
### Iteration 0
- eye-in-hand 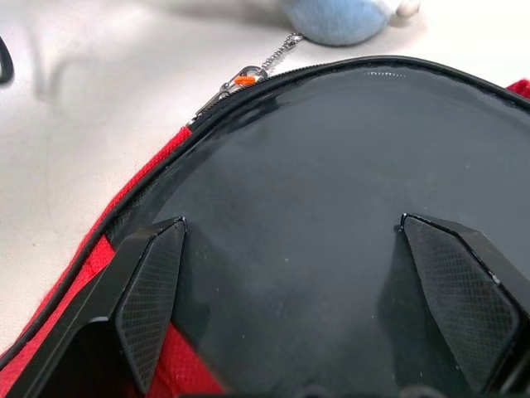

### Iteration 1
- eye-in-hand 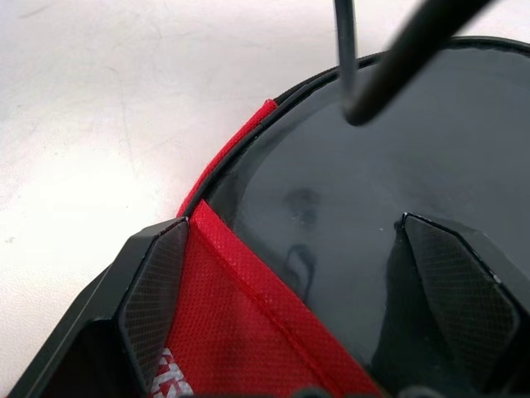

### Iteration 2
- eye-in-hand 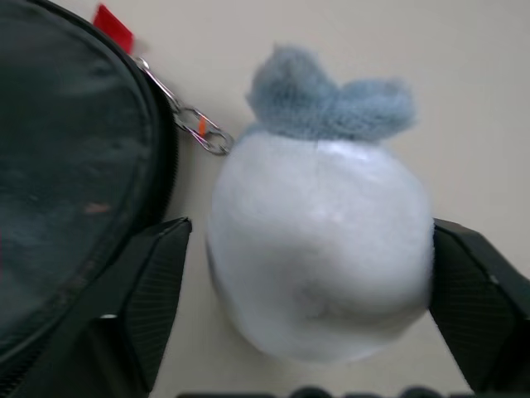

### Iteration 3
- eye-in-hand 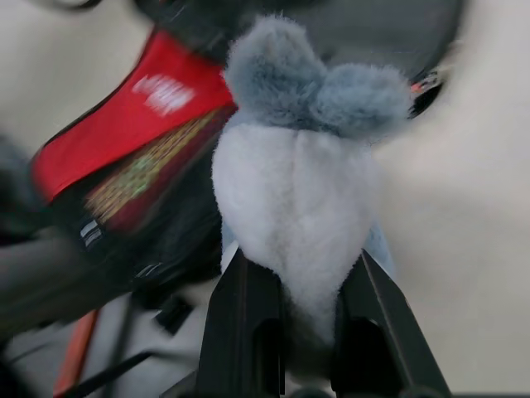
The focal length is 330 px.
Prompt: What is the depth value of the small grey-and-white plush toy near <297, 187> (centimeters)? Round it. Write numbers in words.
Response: Six centimetres.

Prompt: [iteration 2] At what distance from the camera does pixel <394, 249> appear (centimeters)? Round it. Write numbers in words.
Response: Seven centimetres.

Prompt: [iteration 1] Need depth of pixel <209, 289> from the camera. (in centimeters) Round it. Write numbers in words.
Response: Nine centimetres.

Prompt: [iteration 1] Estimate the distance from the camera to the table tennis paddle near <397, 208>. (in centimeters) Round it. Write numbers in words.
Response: Eleven centimetres.

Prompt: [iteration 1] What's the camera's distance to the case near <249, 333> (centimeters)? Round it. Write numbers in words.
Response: Eight centimetres.

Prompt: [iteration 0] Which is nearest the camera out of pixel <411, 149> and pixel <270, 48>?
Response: Pixel <411, 149>.

